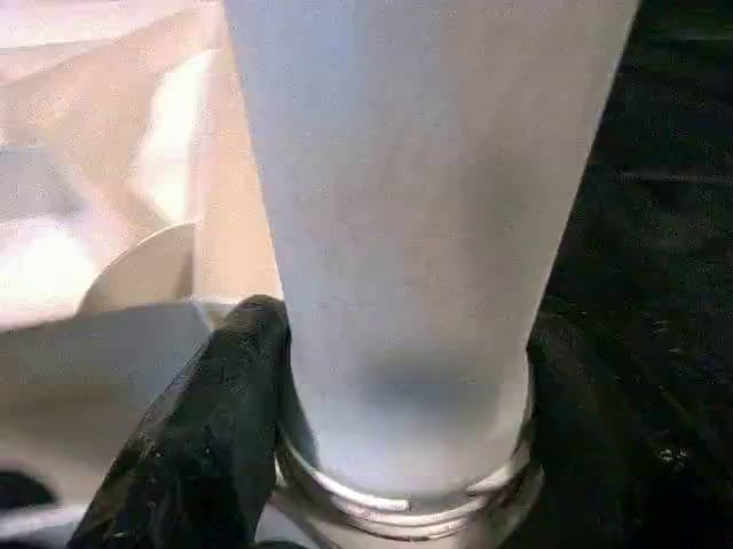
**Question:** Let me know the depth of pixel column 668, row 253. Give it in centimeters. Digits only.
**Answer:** 19.7

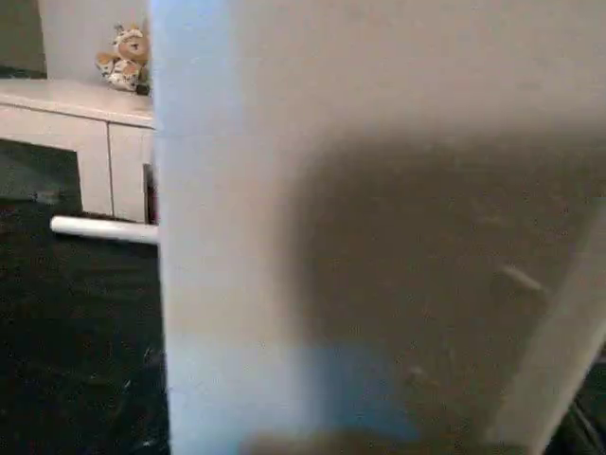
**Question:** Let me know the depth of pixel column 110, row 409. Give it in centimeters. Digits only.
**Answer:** 32.1

